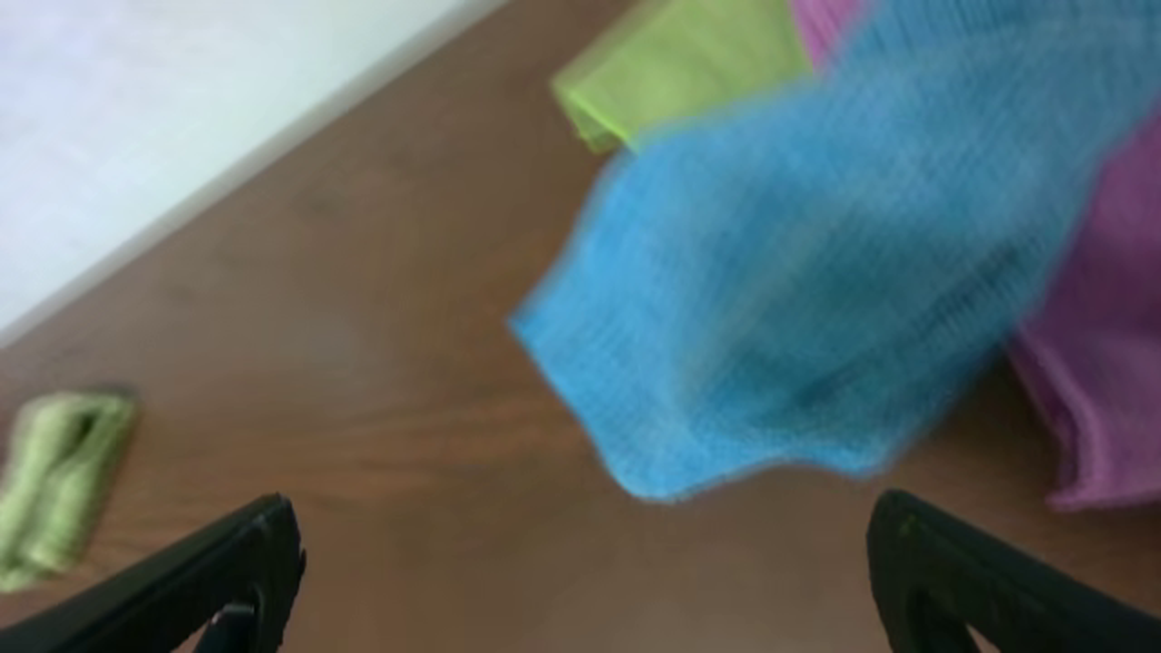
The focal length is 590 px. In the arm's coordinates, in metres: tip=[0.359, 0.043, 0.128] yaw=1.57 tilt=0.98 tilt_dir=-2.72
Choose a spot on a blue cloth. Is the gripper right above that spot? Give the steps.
Blue cloth: pixel (791, 287)
Going straight down, the gripper lands at: (787, 569)
Error right in the picture ~ 0.023 m
Error up in the picture ~ 0.085 m
Picture right, in the arm's axes = (cos(yaw), sin(yaw)) = (cos(1.57), sin(1.57)) = (0.001, 1.000)
Picture up, in the arm's axes = (-sin(yaw), cos(yaw)) = (-1.000, 0.001)
Move = error right * picture right + error up * picture up = 0.023 * (0.001, 1.000) + 0.085 * (-1.000, 0.001) = (-0.085, 0.023) m
Goal = tip + move = (0.359, 0.043) + (-0.085, 0.023) = (0.274, 0.066) m
Length of the move = sqrt((-0.085)**2 + 0.023**2) = 0.088 m
Lined up (within 0.02 m)? 0.088 >= 0.02, so no
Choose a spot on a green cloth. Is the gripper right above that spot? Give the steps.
Green cloth: pixel (695, 53)
Going straight down, the gripper lands at: (787, 569)
Error right in the picture ~ -0.006 m
Error up in the picture ~ 0.231 m
Picture right, in the arm's axes = (cos(yaw), sin(yaw)) = (cos(1.57), sin(1.57)) = (0.001, 1.000)
Picture up, in the arm's axes = (-sin(yaw), cos(yaw)) = (-1.000, 0.001)
Move = error right * picture right + error up * picture up = -0.006 * (0.001, 1.000) + 0.231 * (-1.000, 0.001) = (-0.231, -0.006) m
Goal = tip + move = (0.359, 0.043) + (-0.231, -0.006) = (0.128, 0.037) m
Length of the move = sqrt((-0.231)**2 + (-0.006)**2) = 0.231 m
Lined up (within 0.02 m)? 0.231 >= 0.02, so no
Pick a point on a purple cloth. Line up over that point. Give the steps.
Purple cloth: pixel (1085, 345)
Going straight down, the gripper lands at: (787, 569)
Error right in the picture ~ 0.093 m
Error up in the picture ~ 0.054 m
Picture right, in the arm's axes = (cos(yaw), sin(yaw)) = (cos(1.57), sin(1.57)) = (0.001, 1.000)
Picture up, in the arm's axes = (-sin(yaw), cos(yaw)) = (-1.000, 0.001)
Move = error right * picture right + error up * picture up = 0.093 * (0.001, 1.000) + 0.054 * (-1.000, 0.001) = (-0.054, 0.093) m
Goal = tip + move = (0.359, 0.043) + (-0.054, 0.093) = (0.305, 0.136) m
Length of the move = sqrt((-0.054)**2 + 0.093**2) = 0.108 m
Lined up before the move (within 0.02 m)? 0.108 >= 0.02, so no
